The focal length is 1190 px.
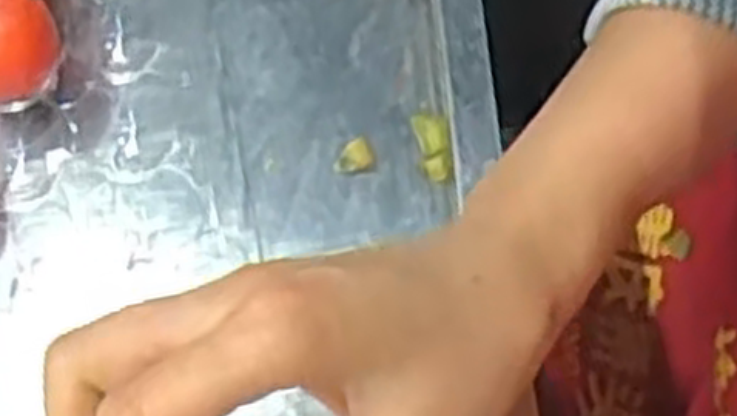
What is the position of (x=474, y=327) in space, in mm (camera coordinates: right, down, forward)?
(29, 32, 327)

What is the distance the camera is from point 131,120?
0.494m

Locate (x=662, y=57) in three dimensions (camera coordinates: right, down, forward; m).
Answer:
(0.092, -0.047, 0.374)

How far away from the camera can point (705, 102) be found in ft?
1.233

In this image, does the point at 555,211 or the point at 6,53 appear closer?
the point at 555,211

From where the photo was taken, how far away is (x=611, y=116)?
36.3 cm

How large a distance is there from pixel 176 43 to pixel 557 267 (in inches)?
9.45

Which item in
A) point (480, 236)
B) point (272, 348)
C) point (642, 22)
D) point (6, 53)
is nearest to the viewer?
point (272, 348)

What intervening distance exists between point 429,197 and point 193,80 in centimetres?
11.6

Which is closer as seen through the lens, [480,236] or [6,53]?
[480,236]

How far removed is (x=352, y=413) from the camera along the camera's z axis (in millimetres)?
324

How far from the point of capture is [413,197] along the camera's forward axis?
468mm

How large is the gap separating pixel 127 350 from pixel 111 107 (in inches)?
7.81

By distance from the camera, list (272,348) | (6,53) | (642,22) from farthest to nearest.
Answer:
(6,53)
(642,22)
(272,348)

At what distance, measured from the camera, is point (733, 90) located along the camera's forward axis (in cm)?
38.4

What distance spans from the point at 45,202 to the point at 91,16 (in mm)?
88

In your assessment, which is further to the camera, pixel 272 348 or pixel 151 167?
pixel 151 167

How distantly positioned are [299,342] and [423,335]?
0.034 meters

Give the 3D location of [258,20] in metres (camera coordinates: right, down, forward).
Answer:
(-0.047, -0.081, 0.510)

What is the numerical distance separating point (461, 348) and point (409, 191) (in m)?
0.152

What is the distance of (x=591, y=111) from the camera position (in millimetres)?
368

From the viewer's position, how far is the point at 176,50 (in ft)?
1.679

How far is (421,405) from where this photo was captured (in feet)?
1.041
